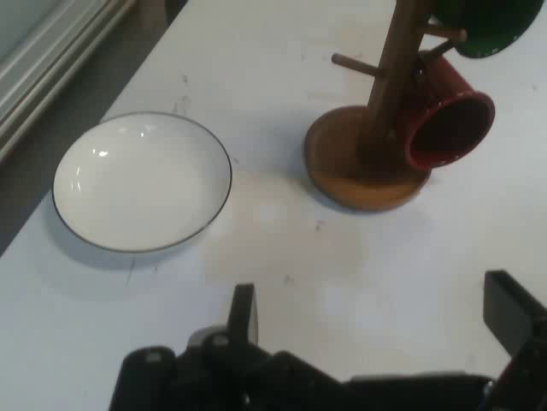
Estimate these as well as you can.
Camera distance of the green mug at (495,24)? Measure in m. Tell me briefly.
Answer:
Somewhere near 0.451 metres.
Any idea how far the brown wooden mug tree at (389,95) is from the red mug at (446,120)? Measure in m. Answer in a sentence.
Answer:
It comes to 0.102 metres.
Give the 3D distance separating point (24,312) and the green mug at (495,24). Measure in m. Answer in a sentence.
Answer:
I get 0.494 metres.
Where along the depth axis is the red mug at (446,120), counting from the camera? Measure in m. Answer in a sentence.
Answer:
The camera is 0.568 metres from the red mug at (446,120).
